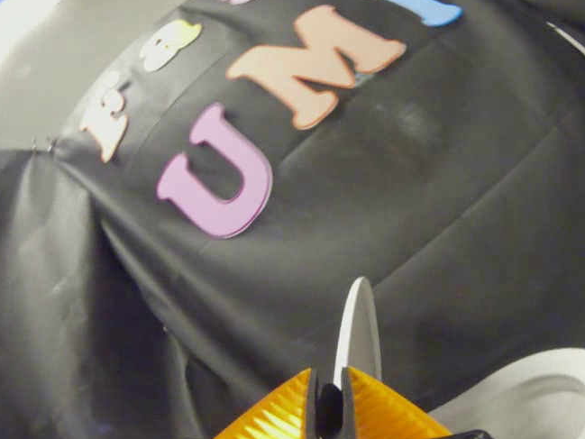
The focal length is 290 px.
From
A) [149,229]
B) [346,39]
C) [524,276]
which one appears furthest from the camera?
[149,229]

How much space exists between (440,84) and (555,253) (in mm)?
452

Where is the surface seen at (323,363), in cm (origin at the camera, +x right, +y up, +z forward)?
(5.6, -34.9, 54.2)

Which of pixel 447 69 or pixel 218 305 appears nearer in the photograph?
pixel 447 69

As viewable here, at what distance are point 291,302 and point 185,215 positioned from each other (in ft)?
1.145

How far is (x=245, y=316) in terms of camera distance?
60.9cm

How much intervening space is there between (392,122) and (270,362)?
2.076 ft

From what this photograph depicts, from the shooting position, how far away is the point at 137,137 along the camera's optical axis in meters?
0.748

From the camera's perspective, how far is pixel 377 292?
0.509 meters

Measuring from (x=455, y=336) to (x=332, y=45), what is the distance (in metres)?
0.752

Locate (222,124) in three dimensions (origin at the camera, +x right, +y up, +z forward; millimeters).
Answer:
(-170, 254, 636)

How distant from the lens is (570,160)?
0.366 m

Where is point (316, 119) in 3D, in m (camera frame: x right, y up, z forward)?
(0.043, 0.234, 0.558)

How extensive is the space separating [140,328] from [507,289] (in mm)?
779

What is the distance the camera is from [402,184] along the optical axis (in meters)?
0.500

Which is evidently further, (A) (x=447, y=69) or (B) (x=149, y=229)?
(B) (x=149, y=229)

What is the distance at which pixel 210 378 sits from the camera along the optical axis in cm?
53.7

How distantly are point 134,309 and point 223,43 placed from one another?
0.805 m

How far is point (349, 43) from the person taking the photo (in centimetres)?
52.5

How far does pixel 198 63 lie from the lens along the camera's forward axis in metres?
0.662

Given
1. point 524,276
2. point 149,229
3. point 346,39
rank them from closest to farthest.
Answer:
point 524,276 < point 346,39 < point 149,229

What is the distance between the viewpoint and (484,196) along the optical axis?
0.441m
